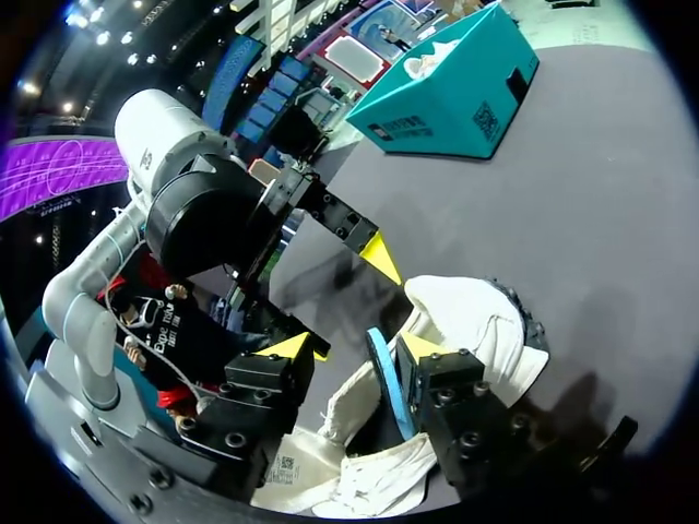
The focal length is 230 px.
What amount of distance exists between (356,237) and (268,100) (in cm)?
702.8

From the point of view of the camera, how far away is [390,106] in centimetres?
31.3

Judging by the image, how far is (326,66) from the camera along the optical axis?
16.425ft

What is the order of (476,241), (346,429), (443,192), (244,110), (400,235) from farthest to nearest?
(244,110)
(400,235)
(443,192)
(476,241)
(346,429)

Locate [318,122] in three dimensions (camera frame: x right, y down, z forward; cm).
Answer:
(-106.7, -380.3, 604.0)

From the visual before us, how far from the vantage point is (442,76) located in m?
0.20

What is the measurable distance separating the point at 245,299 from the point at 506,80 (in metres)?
0.43

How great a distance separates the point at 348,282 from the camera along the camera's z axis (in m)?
0.41

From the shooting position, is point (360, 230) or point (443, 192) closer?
point (360, 230)

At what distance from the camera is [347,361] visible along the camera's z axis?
303 mm

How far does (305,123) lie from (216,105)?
2.64m

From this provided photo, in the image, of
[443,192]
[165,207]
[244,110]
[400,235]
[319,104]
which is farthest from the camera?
[319,104]

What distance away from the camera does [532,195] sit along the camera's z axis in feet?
0.61

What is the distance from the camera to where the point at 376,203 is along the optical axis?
18.65 inches

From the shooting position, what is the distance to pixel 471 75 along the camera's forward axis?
0.659 feet

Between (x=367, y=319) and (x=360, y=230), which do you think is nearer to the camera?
(x=360, y=230)

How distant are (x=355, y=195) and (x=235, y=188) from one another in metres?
0.48

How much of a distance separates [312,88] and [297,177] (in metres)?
7.14

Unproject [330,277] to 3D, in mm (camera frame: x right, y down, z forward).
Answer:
(-50, 54, 478)

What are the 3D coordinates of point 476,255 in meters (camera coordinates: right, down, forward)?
(0.130, 0.005, 0.222)

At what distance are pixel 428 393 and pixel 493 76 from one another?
0.36m

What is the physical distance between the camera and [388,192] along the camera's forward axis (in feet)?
1.49

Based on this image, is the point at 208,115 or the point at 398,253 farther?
the point at 208,115
